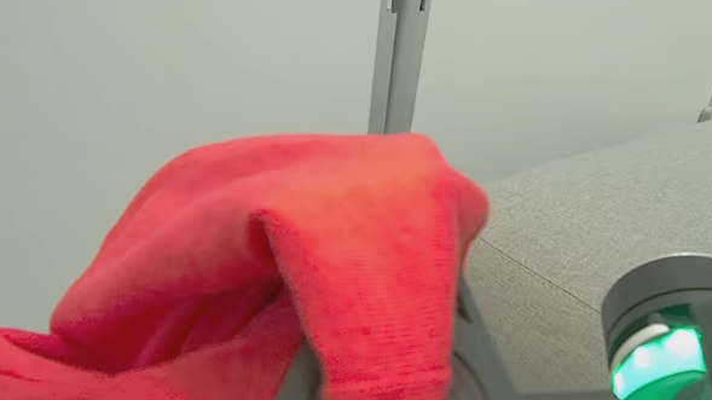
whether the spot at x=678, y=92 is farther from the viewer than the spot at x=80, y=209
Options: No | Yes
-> Yes
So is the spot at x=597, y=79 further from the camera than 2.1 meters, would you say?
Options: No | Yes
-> No
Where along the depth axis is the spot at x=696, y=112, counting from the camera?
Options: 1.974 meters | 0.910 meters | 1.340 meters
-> 1.340 meters
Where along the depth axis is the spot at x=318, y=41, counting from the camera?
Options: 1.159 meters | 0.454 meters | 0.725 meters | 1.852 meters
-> 0.725 meters
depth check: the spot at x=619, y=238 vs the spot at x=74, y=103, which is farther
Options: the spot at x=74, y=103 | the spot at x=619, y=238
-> the spot at x=74, y=103
